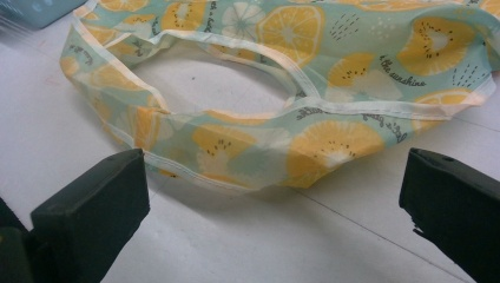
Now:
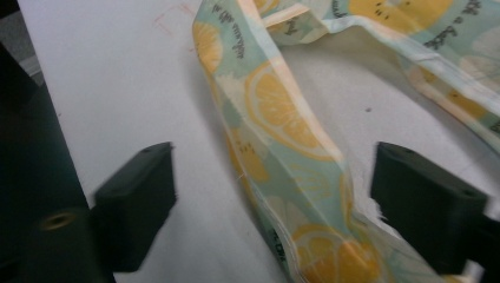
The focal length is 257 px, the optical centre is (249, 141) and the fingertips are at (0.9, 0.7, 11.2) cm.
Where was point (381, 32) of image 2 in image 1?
[181, 34]
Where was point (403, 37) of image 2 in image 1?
[193, 32]
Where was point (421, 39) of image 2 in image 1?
[202, 29]
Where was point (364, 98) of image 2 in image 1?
[190, 73]
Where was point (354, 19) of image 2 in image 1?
[163, 32]
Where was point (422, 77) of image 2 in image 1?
[219, 51]
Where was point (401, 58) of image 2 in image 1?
[199, 43]
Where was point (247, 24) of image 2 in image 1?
[92, 49]
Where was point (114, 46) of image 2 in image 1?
[16, 104]
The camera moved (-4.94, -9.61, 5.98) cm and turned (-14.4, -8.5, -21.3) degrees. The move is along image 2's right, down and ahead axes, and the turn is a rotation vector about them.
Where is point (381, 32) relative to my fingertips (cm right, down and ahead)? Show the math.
In image 1: (181, 34)
Lens distortion: small
With the camera's turn undone = (181, 34) rotated by (14.4, 8.5, 21.3) degrees = (274, -62)
Parallax in x = 274 − 381 = -107 px
Pixels from centre = 274 − 249 = 25 px
Depth = (focal length × move right − pixels from centre × move ahead) ÷ parallax = (257 × (-4.94) − 25 × 5.98) ÷ (-107) = (-1269.58 − 149.5) ÷ (-107) = -1419.08 ÷ (-107) = 13.3 cm
Right of the camera = (x − centre x) × depth ÷ focal length = (381 − 249) × 13.3 ÷ 257 = 6.8 cm
Down from the camera = (y − centre y) × depth ÷ focal length = (32 − 141) × 13.3 ÷ 257 = -5.6 cm
Offset = (right, down, depth) − fingertips = (6.8, -5.6, 13.3) − (0.9, 0.7, 11.2) = (5.9, -6.3, 2.1) cm
Between the fingers? no
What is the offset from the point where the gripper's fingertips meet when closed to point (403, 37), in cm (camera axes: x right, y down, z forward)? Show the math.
In image 1: (193, 32)
Lens distortion: small
With the camera's turn undone = (193, 32) rotated by (14.4, 8.5, 21.3) degrees = (288, -61)
Parallax in x = 288 − 403 = -115 px
Pixels from centre = 288 − 249 = 39 px
Depth = (focal length × move right − pixels from centre × move ahead) ÷ parallax = (257 × (-4.94) − 39 × 5.98) ÷ (-115) = (-1269.58 − 233.22) ÷ (-115) = -1502.8 ÷ (-115) = 13.1 cm
Right of the camera = (x − centre x) × depth ÷ focal length = (403 − 249) × 13.1 ÷ 257 = 7.8 cm
Down from the camera = (y − centre y) × depth ÷ focal length = (37 − 141) × 13.1 ÷ 257 = -5.3 cm
Offset = (right, down, depth) − fingertips = (7.8, -5.3, 13.1) − (0.9, 0.7, 11.2) = (6.9, -6.0, 1.9) cm
Between the fingers? no
